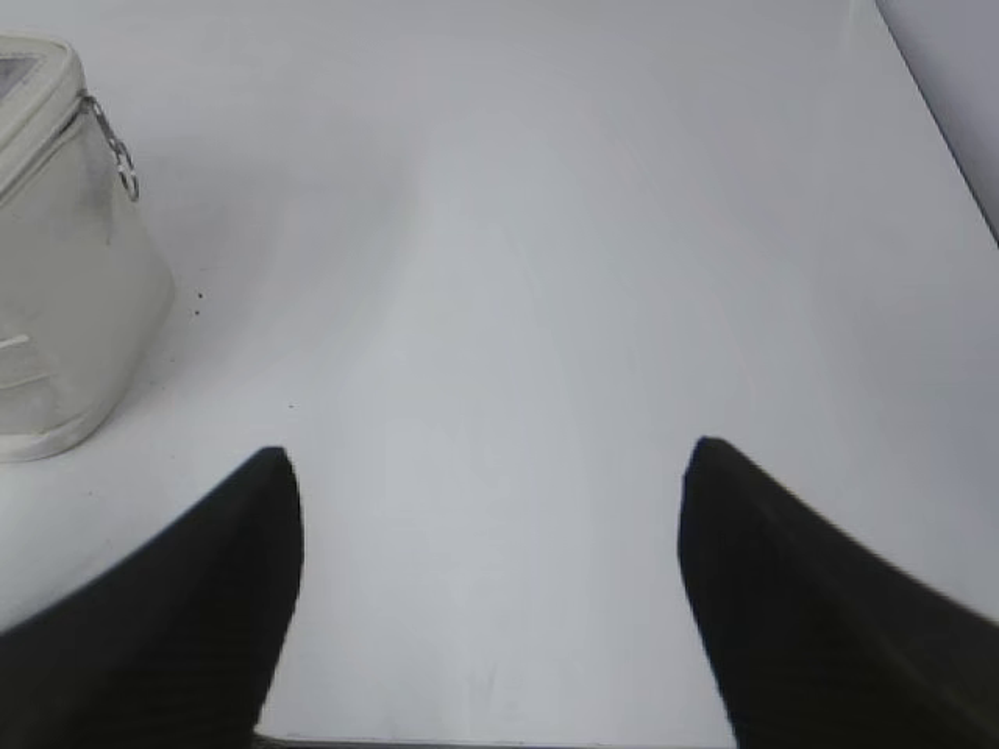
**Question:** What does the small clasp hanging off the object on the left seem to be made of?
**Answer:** Metal

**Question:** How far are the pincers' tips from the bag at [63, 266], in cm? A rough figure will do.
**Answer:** 29 centimetres

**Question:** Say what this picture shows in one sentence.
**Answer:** Two dark gripper fingers are held over a nearly bare white surface, with a pale bag-like container partly in view on the left.

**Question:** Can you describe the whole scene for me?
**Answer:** A mostly empty, smooth white surface fills the view, with a few tiny dark specks on it. At the left edge is part of a pale grey, bag-like container with a small clasp hanging from its upper side. Two dark, blurry gripper fingers reach in from the bottom corners.

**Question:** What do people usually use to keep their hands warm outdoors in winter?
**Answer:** Gloves or mittens

